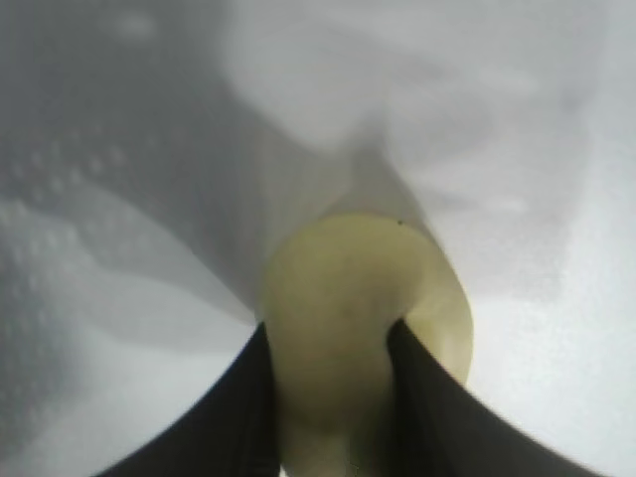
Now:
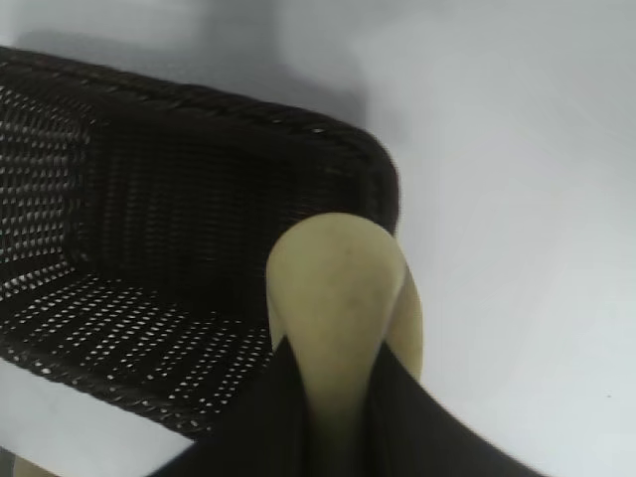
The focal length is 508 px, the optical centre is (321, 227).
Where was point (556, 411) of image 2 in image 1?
out of view
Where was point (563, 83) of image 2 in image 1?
out of view
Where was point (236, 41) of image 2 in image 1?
out of view
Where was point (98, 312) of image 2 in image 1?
out of view
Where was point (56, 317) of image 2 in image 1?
out of view
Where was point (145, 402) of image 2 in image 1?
out of view
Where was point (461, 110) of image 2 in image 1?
out of view
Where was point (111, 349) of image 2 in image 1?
out of view
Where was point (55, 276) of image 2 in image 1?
out of view
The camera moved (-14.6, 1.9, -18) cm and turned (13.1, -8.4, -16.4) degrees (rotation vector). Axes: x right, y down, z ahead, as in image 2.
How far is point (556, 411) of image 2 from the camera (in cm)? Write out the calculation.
Same point in image 1: out of view, so can't triangulate
Estimated depth: about 32.3 cm
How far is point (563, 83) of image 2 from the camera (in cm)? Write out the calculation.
Same point in image 1: out of view, so can't triangulate
Estimated depth: about 31.4 cm
